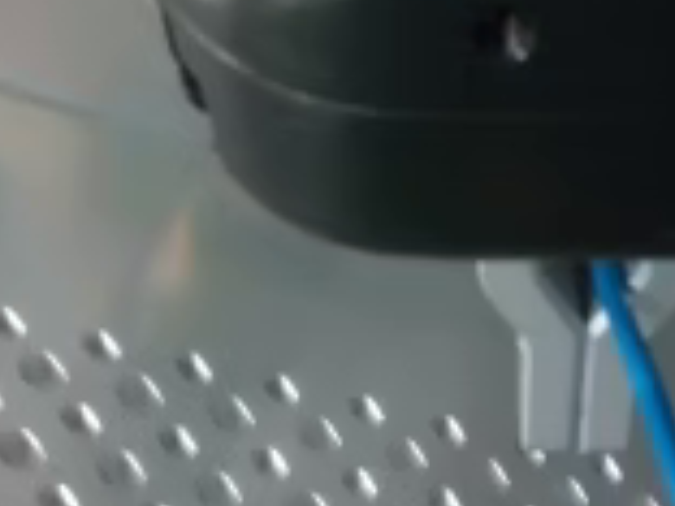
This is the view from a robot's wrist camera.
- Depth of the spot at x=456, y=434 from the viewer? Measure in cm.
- Approximately 30.5cm.
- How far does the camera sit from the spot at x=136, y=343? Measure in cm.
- About 29.7cm from the camera.
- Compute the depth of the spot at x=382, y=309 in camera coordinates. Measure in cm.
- That's 32.3cm.
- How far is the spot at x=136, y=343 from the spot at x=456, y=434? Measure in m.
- The distance is about 0.076m.
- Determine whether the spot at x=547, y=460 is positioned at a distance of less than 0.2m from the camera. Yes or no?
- No.
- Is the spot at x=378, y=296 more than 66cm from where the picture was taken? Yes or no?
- No.
